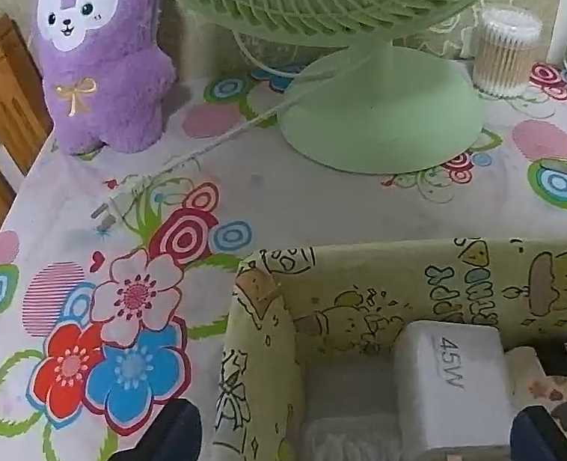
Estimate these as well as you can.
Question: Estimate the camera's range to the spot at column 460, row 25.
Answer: 40.9 centimeters.

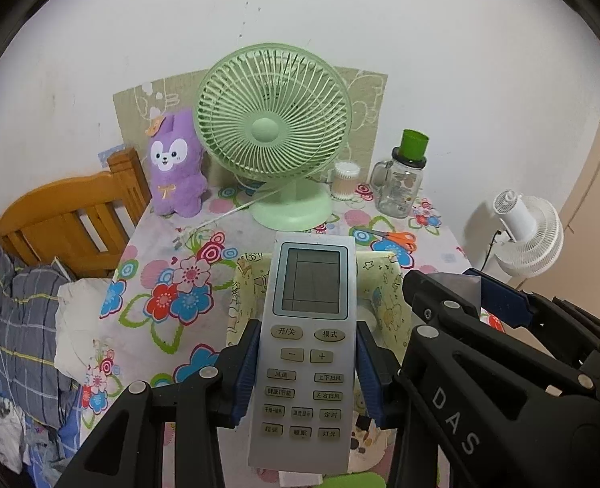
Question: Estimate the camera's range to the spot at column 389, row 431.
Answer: 21.7 centimeters.

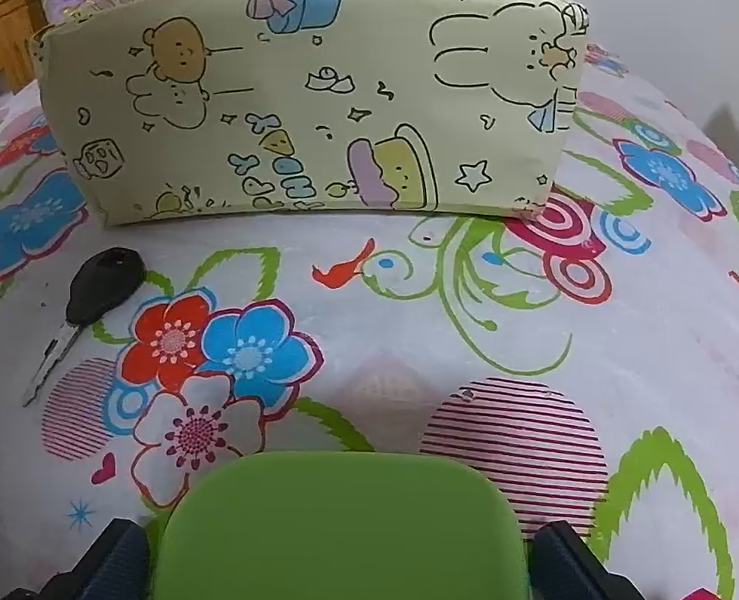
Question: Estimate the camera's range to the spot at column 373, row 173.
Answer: 17.2 centimeters.

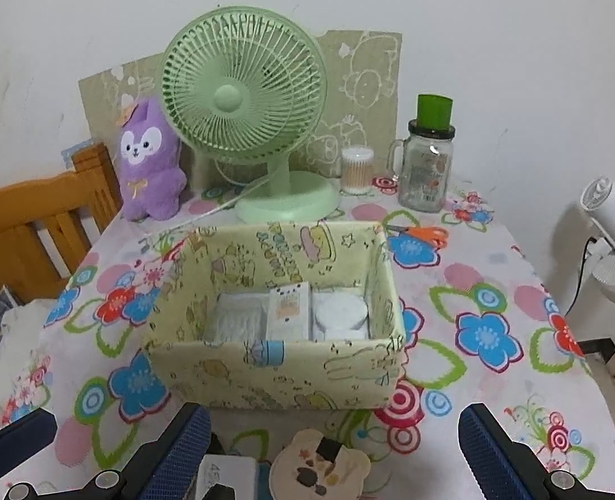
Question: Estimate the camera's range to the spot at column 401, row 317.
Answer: 23.9 centimeters.

